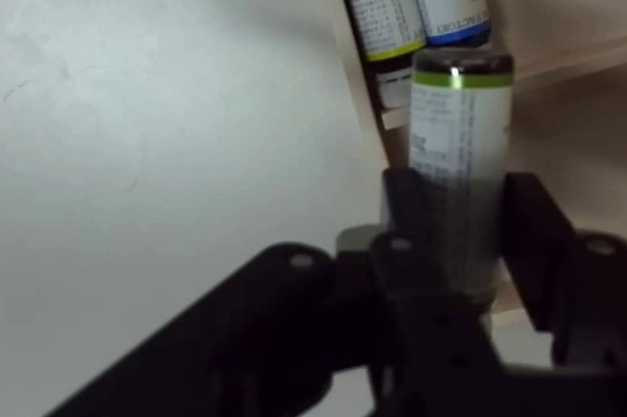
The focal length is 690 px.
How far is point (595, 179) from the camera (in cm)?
28.3
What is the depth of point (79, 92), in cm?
27.9
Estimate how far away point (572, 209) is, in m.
0.286
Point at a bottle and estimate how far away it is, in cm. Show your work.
Pixel: (458, 128)
Opposite edges: (414, 170), (503, 176)
Span in pixels = √((503 − 414)² + (176 − 170)²) = 89 px
Physical span ≈ 2.1 cm
Depth = focal length × physical span / span in pixels = 690 × 2.1 / 89 = 16.3 cm
